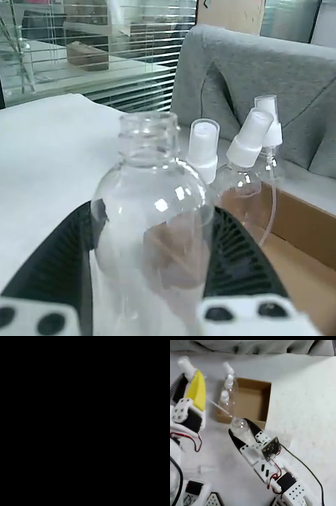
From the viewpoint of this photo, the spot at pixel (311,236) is 30.4 centimeters away.
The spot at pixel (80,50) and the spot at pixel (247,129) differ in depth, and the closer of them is the spot at pixel (247,129).
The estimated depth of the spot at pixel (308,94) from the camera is 33.1 centimeters.
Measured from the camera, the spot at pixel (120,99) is 94.4 centimeters away.
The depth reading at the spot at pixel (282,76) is 33.8 centimeters.
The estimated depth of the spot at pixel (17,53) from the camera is 68.0 centimeters.
